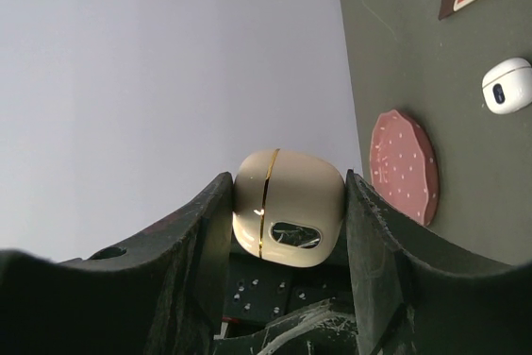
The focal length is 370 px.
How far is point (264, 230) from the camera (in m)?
0.14
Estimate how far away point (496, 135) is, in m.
0.38
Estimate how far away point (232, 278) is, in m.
0.22
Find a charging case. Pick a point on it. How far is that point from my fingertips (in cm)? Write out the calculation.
Where the fingertips would meet: pixel (292, 181), depth ~ 14.9 cm
Charging case: pixel (288, 215), depth ~ 13.8 cm
Forward = object depth - fingertip depth = 13.8 - 14.9 = -1.1 cm
Right of the fingertips ~ -0.1 cm
Down from the fingertips ~ 1.1 cm
Straight-line distance = sqrt(forward**2 + right**2 + down**2) = sqrt((-1.1)**2 + (-0.1)**2 + 1.1**2) = 1.6 cm
